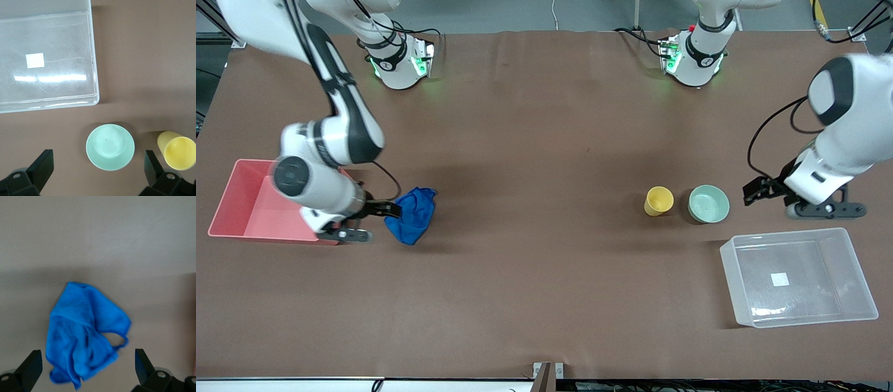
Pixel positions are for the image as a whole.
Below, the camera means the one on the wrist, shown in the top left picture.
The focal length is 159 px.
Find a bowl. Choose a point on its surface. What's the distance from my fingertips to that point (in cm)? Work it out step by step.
Where the fingertips would meet: pixel (98, 159), depth ≈ 16.4 cm
Bowl: pixel (110, 146), depth ≈ 43.1 cm
Ahead = object depth - fingertip depth = 43.1 - 16.4 = 26.7 cm
Right of the fingertips ≈ 1.5 cm
Down from the fingertips ≈ 6.5 cm
Total distance = √(ahead² + right² + down²) = √(26.7² + 1.5² + 6.5²) = 27.5 cm
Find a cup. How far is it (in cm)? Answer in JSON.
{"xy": [177, 152], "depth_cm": 40.4}
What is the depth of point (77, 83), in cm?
41.8
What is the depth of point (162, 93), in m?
0.422
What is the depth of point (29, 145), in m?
0.432
